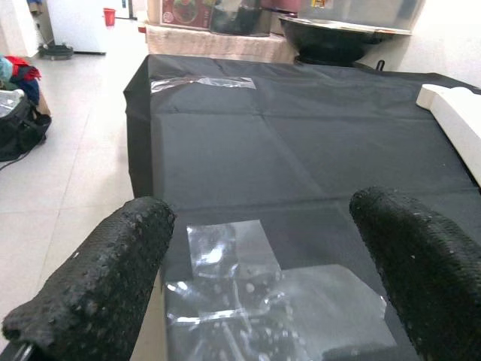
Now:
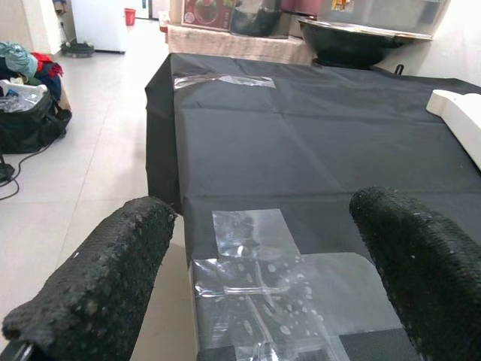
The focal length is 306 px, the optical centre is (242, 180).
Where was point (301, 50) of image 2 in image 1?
[283, 47]
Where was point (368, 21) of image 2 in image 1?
[348, 17]
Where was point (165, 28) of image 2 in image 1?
[144, 29]
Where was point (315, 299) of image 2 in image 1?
[296, 320]
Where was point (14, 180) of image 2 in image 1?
out of view
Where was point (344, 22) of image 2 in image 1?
[324, 19]
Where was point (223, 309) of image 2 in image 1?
[197, 339]
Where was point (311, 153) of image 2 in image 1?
[292, 156]
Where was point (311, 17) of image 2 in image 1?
[291, 14]
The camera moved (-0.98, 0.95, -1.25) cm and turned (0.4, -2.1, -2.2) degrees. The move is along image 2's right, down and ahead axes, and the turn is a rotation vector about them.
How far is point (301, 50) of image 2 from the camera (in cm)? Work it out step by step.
Match in image 1: (283, 47)
Lens distortion: small
Corrected for the turn = (283, 47) rotated by (-0.4, 2.1, 2.2) degrees = (299, 51)
Disparity in x = 299 - 301 = -2 px, too small to triangulate
Depth by eye ~ 122.2 cm
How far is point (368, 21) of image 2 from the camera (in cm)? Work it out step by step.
Match in image 1: (348, 17)
Lens distortion: small
Corrected for the turn = (348, 17) rotated by (-0.4, 2.1, 2.2) degrees = (367, 22)
Disparity in x = 367 - 368 = -1 px, too small to triangulate
Depth by eye ~ 90.6 cm
